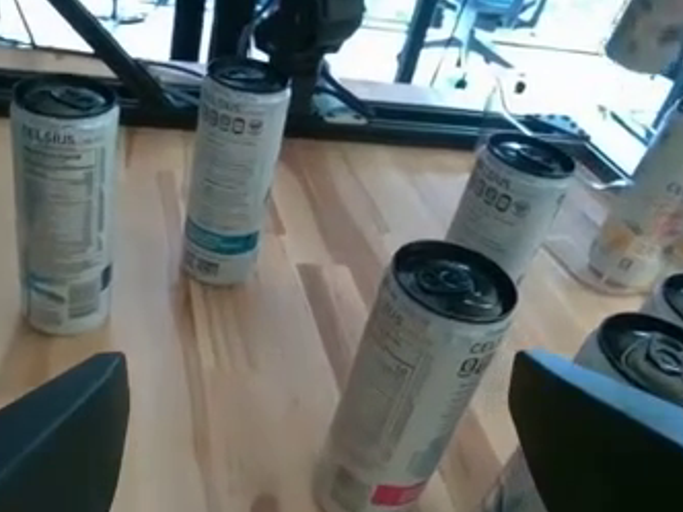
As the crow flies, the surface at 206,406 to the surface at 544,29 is 353.5 centimeters.
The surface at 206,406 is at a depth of 39.7 centimeters.
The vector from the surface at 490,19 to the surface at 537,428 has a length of 352.3 centimeters.
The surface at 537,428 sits 10.1 centimeters from the camera.
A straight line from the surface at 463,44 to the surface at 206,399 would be 328.2 centimeters long.
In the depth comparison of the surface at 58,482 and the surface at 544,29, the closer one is the surface at 58,482.
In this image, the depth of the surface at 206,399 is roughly 40.2 centimeters.
